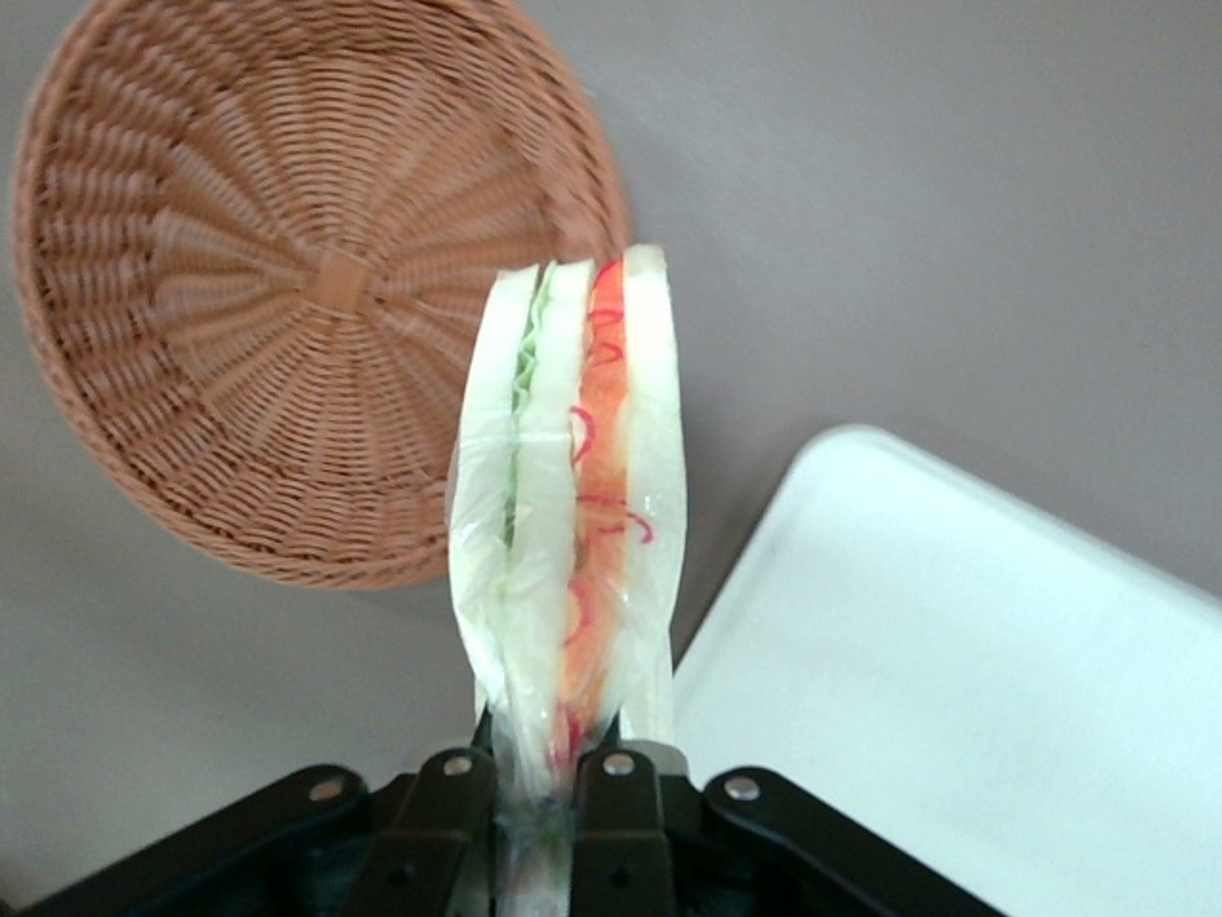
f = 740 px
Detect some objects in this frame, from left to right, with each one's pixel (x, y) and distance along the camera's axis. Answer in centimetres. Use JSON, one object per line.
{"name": "brown wicker basket", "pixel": [260, 245], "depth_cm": 37.2}
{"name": "white tray", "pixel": [993, 688], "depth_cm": 39.6}

